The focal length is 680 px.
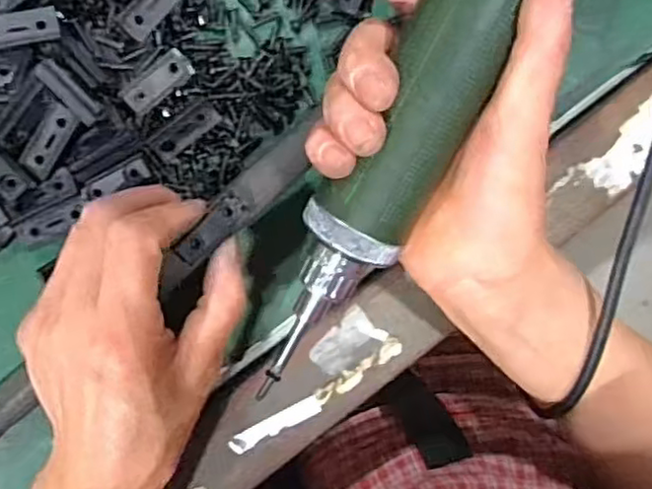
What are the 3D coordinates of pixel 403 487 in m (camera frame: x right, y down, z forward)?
(0.045, 0.139, 0.384)

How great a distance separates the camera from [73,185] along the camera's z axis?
318mm

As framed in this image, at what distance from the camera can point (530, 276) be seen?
267 millimetres

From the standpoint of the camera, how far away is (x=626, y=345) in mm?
312

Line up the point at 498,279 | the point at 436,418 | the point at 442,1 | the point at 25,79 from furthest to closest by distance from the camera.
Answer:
the point at 436,418, the point at 25,79, the point at 498,279, the point at 442,1

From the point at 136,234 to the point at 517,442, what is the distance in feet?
0.951

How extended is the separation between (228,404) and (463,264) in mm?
142

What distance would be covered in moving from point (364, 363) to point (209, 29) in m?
0.182

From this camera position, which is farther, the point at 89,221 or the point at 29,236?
the point at 29,236

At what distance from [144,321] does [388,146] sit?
0.112m

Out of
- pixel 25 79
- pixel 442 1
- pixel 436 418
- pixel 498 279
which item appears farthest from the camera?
pixel 436 418

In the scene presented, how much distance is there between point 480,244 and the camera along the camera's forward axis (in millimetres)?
262

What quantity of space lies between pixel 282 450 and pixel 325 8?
0.724 feet

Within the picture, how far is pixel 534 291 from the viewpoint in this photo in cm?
27.3

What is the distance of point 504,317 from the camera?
0.930ft

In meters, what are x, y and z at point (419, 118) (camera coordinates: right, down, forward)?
(0.034, -0.046, 0.243)

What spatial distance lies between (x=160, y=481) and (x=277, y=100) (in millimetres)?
184

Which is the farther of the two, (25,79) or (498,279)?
(25,79)

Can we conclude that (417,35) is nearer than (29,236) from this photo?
Yes

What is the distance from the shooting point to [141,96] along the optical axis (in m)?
0.315

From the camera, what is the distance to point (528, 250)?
0.259 metres

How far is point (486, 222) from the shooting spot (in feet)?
0.842

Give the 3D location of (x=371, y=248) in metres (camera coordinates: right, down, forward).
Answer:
(0.017, 0.002, 0.258)
